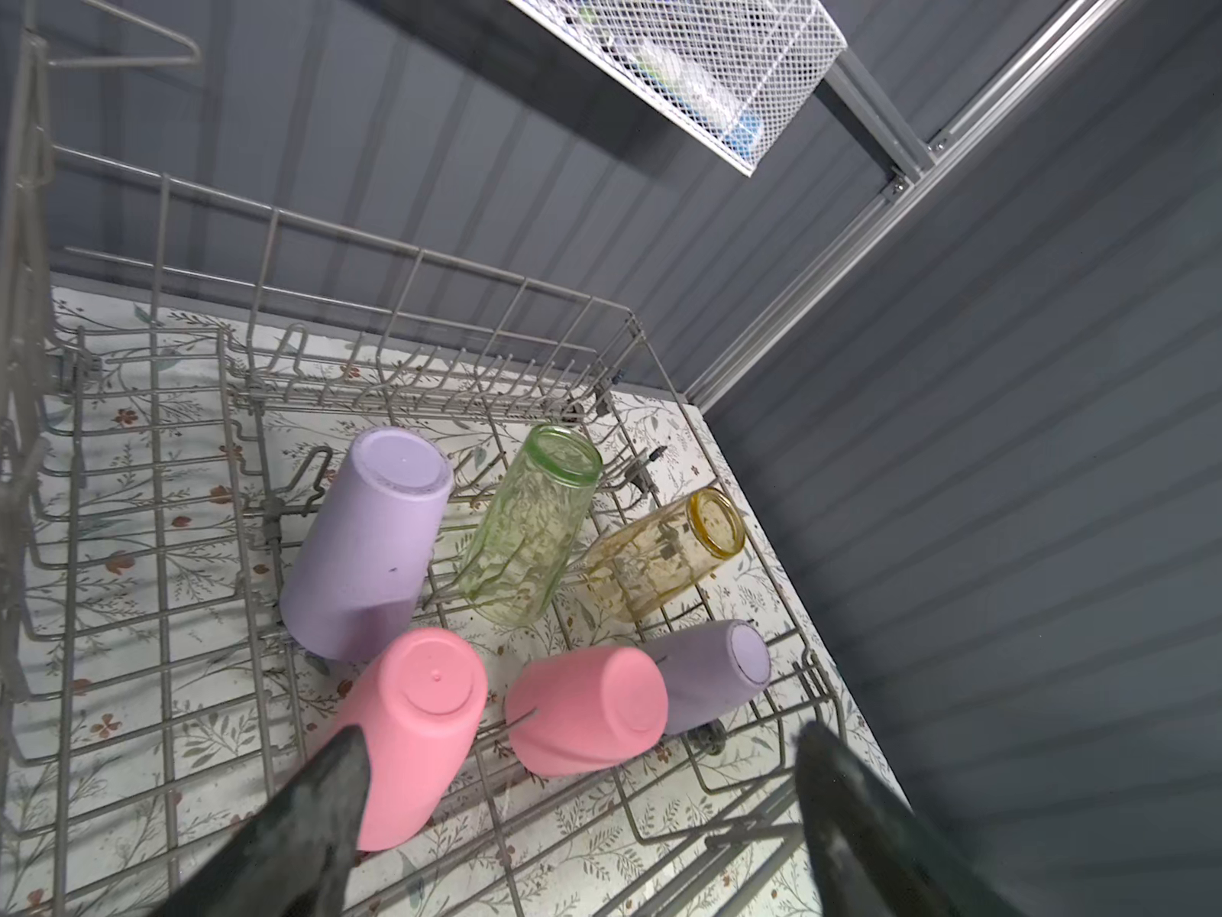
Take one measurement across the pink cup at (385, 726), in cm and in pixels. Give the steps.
Actual size ~ 6.9 cm
Opposite edges: (344, 700), (457, 773)
Apparent size = sqrt((457 - 344)**2 + (773 - 700)**2) = 135 px
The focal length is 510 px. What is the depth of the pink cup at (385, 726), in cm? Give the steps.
Depth = focal length * actual size / apparent size = 510 * 6.9 / 135 = 26.1 cm
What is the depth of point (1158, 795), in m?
0.52
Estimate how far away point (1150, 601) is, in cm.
53.2
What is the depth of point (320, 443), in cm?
46.7
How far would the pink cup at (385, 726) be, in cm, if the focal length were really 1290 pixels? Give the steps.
Depth = focal length * actual size / apparent size = 1290 * 6.9 / 135 = 65.9 cm
